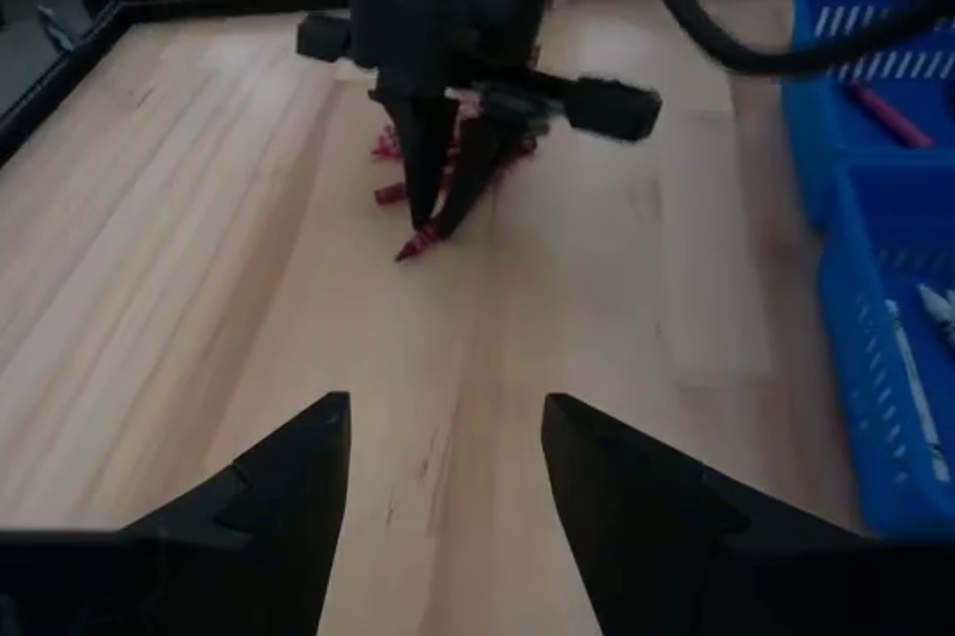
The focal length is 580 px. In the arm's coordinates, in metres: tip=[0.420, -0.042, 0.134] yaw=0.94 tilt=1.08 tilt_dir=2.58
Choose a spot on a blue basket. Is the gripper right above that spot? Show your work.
Blue basket: pixel (909, 71)
Spot straight below the gripper: (478, 611)
Gap right in the picture: about 0.275 m
Gap up in the picture: about 0.270 m
Picture right, in the arm's axes = (cos(yaw), sin(yaw)) = (cos(0.94), sin(0.94)) = (0.590, 0.808)
Picture up, in the arm's axes = (-sin(yaw), cos(yaw)) = (-0.808, 0.590)
Move = gap right * picture right + gap up * picture up = 0.275 * (0.590, 0.808) + 0.270 * (-0.808, 0.590) = (-0.056, 0.382) m
Goal = tip + move = (0.420, -0.042) + (-0.056, 0.382) = (0.364, 0.340) m
Distance to move = sqrt((-0.056)^2 + 0.382^2) = 0.386 m
Lined up (within 0.02 m)? 0.386 >= 0.02, so no
